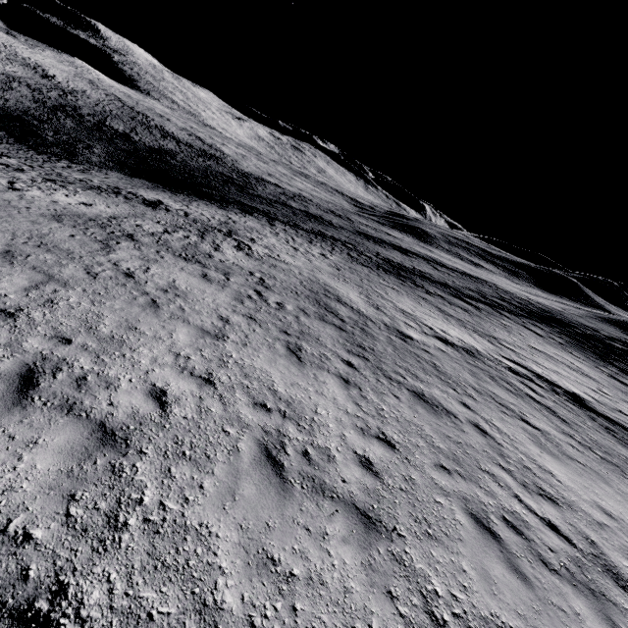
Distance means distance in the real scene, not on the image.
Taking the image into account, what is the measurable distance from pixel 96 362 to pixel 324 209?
231 ft

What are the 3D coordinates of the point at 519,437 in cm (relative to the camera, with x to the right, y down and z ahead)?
(636, 381, 971)

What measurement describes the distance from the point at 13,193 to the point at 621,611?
24.0 metres

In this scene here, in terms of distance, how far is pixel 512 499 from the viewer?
673 centimetres

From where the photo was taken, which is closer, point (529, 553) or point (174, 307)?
point (529, 553)

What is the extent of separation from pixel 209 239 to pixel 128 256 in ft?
27.6

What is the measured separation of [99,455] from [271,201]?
5786 cm

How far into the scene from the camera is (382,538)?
4746mm

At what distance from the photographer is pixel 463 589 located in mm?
4480

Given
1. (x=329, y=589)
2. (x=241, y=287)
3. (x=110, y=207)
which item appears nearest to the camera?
(x=329, y=589)

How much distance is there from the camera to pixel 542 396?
14688 mm

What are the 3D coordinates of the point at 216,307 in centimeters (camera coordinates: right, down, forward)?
(-322, -21, 1035)

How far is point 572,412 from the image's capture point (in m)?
14.3

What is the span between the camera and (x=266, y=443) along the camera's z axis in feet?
18.5

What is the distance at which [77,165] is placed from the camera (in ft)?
141

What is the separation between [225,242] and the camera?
2069 centimetres

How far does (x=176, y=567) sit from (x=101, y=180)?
4282cm

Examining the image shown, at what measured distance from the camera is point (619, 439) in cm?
1342

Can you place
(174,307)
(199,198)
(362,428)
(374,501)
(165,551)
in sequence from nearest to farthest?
1. (165,551)
2. (374,501)
3. (362,428)
4. (174,307)
5. (199,198)

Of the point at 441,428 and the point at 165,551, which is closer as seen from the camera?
the point at 165,551

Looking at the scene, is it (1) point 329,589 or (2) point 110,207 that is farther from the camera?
(2) point 110,207

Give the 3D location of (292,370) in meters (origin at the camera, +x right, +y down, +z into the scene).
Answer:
(-0.56, 1.50, 8.34)

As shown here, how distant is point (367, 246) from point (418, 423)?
38.3 metres
